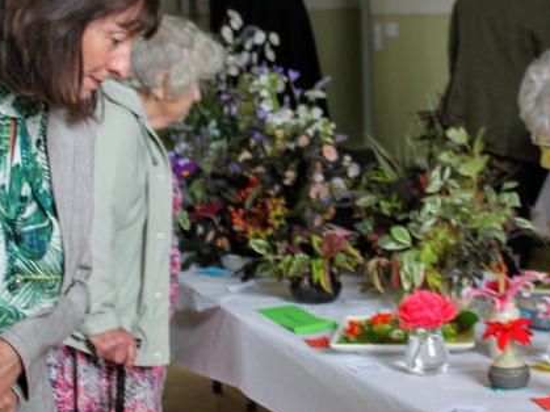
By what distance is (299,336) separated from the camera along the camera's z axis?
9.88 ft

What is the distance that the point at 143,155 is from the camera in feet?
9.27

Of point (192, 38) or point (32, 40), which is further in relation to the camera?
point (192, 38)

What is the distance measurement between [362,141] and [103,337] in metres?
7.45

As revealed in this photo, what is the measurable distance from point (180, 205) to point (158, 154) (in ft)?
2.50

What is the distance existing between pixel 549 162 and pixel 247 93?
985 mm

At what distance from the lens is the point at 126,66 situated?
1.87 meters

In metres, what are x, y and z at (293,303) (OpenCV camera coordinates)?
(0.04, 0.23, 3.34)

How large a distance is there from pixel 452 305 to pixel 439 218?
379 mm

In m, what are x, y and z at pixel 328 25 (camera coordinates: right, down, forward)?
(0.40, -1.33, 10.40)

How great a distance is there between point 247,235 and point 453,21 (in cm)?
269

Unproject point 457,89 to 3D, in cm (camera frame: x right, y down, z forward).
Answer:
(75, -48, 580)

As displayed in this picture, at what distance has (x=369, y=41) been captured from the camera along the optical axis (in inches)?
389

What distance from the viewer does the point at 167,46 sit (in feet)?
10.0

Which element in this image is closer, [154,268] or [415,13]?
[154,268]

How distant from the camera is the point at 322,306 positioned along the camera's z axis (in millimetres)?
3291

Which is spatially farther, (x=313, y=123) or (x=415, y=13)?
(x=415, y=13)

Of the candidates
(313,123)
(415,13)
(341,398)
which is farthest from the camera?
(415,13)

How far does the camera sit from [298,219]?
341 centimetres

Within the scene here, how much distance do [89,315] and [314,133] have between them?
96 centimetres

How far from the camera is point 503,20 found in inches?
224

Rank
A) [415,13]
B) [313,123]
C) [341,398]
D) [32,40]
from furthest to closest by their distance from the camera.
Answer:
[415,13], [313,123], [341,398], [32,40]

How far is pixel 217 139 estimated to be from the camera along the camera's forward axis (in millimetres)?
3628
